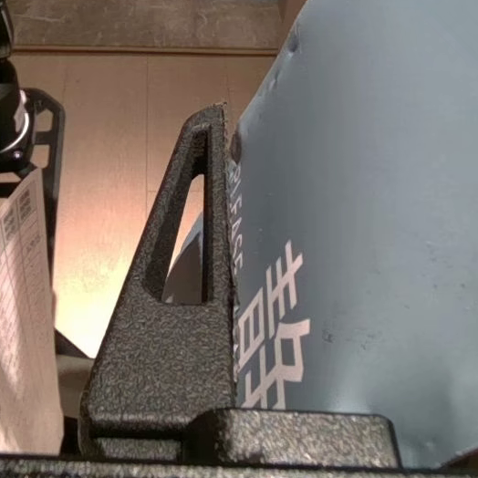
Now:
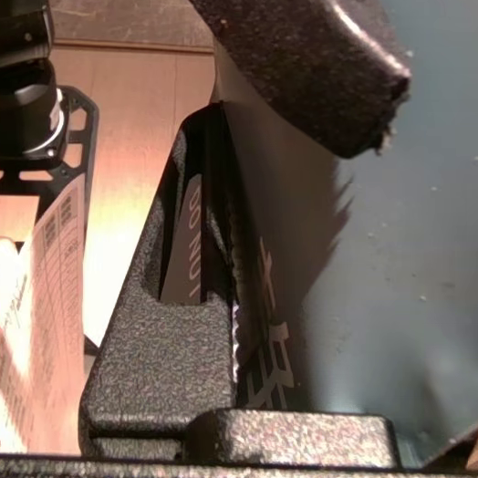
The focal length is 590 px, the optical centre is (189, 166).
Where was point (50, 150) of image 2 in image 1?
[16, 152]
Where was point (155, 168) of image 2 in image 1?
[132, 169]
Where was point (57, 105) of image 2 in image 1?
[22, 107]
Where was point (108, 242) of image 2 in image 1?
[82, 241]
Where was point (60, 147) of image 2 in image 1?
[27, 148]
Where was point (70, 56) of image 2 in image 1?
[42, 61]
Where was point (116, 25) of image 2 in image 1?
[86, 30]
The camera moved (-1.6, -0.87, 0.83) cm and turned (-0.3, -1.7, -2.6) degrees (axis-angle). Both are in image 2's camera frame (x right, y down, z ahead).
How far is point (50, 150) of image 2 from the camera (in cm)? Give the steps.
Match in image 1: (16, 152)
Lens distortion: small
Corrected for the turn = (16, 152) rotated by (0.3, 1.7, 2.6) degrees = (36, 142)
Disparity in x = 36 - 50 = -14 px
Pixels from centre = 36 - 189 = -153 px
Depth = (focal length * move right - pixels from centre * move ahead) / disparity = (590 * (-1.6) - (-153) * 0.83) / (-14) = (-944 - (-126.99)) / (-14) = -817.01 / (-14) = 58.4 cm
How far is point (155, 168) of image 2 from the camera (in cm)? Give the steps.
Match in image 1: (132, 169)
Lens distortion: small
Corrected for the turn = (132, 169) rotated by (0.3, 1.7, 2.6) degrees = (150, 164)
Disparity in x = 150 - 155 = -5 px, too small to triangulate
Estimated depth ≈ 124.4 cm
